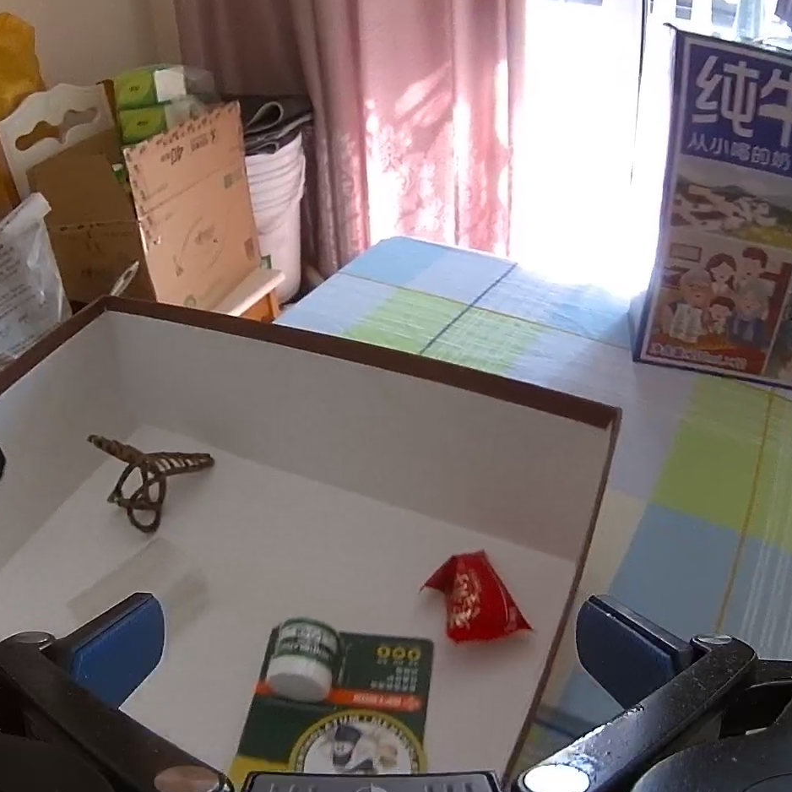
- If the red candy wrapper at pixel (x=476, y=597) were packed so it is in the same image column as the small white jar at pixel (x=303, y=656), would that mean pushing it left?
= yes
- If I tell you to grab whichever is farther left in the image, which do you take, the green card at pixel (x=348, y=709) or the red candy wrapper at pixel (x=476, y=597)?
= the green card
